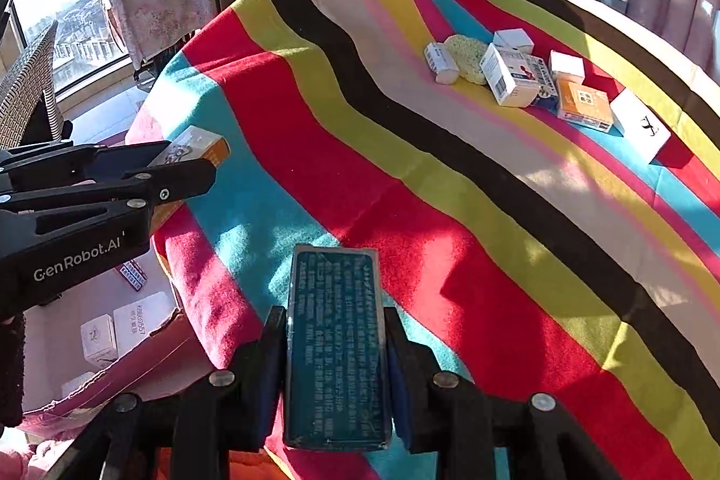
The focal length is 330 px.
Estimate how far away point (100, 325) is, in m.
0.260
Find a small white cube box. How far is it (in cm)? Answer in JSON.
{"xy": [515, 39], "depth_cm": 31.9}
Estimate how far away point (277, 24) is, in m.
0.294
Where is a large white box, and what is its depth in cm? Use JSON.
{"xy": [137, 319], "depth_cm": 27.5}
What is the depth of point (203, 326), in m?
0.164
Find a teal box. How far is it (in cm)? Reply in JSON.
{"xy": [338, 407], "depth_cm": 8.2}
